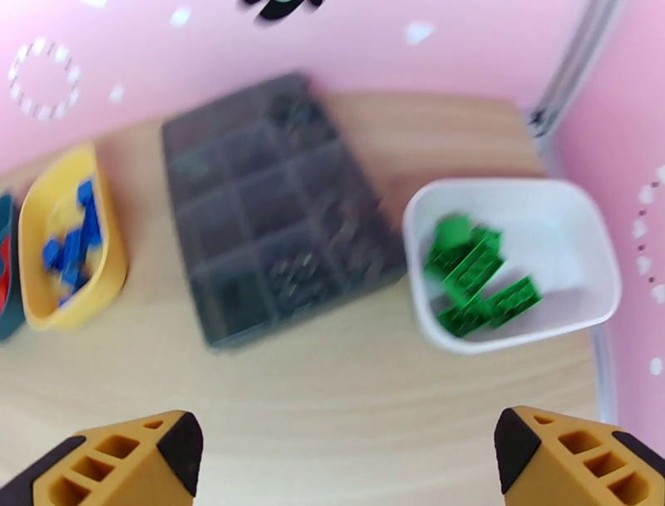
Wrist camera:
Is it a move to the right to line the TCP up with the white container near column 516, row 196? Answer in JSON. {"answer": true}
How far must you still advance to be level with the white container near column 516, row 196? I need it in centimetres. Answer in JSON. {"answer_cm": 28.5}
